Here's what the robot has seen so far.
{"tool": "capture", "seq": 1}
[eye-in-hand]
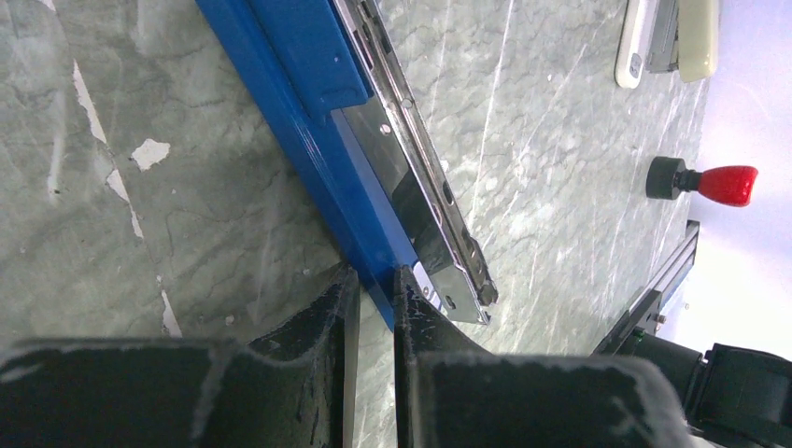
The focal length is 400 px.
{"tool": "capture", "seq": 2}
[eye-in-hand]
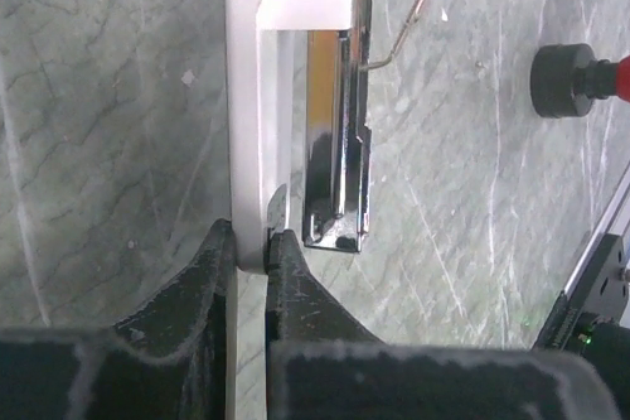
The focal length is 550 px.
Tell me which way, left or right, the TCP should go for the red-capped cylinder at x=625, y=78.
Right, judging by the image.
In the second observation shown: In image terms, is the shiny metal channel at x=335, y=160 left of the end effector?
Nope.
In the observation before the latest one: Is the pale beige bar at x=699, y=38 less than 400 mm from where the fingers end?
Yep.
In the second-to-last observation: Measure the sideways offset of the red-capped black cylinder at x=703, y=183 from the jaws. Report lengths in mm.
It comes to 281 mm right.
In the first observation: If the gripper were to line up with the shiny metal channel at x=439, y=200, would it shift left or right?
Looks like right.
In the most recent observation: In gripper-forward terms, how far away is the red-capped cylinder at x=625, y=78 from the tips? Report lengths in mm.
133 mm in the pointing direction.
